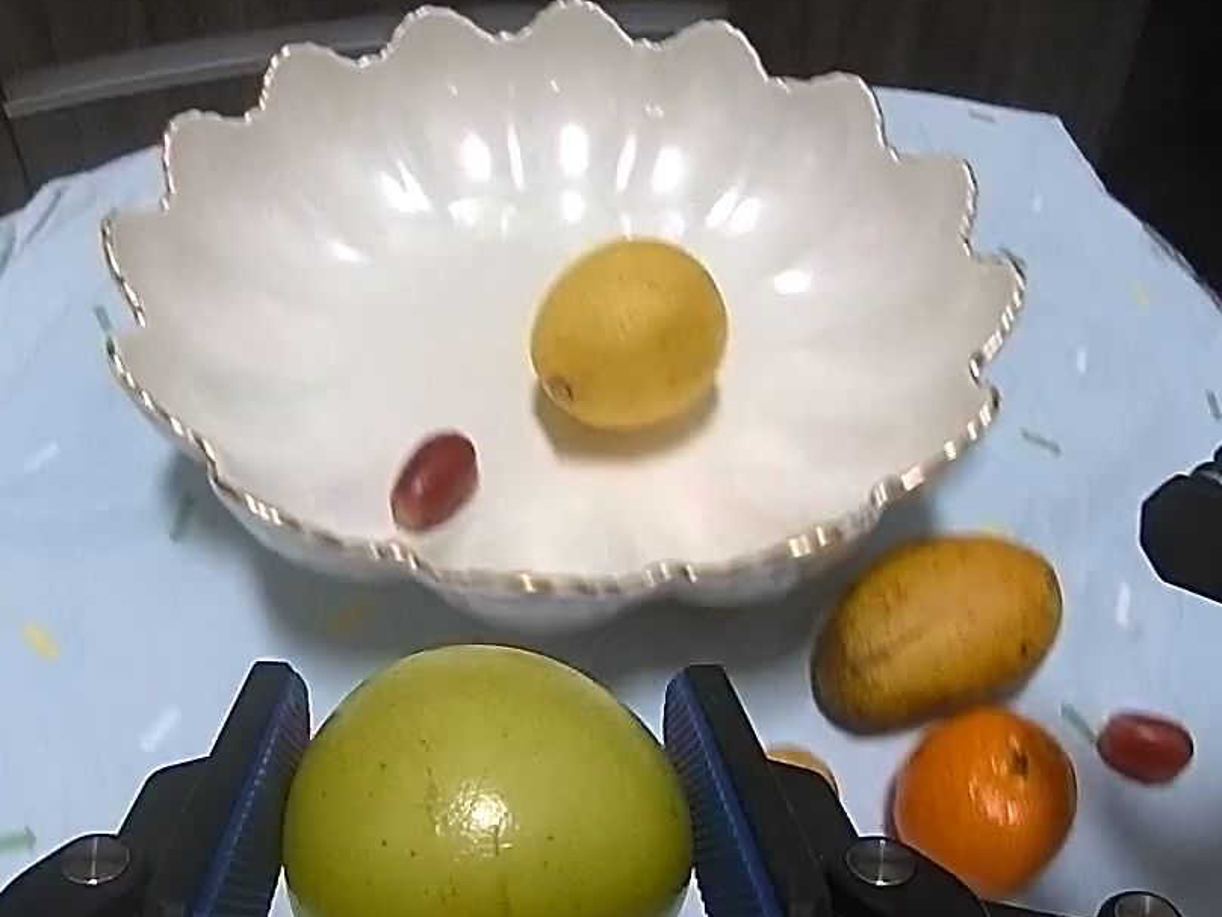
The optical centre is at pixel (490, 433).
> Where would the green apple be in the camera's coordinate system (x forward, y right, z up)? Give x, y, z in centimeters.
(8.7, 0.0, -3.7)
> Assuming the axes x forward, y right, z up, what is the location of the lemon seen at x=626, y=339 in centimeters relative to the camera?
(25.6, 3.9, 3.1)
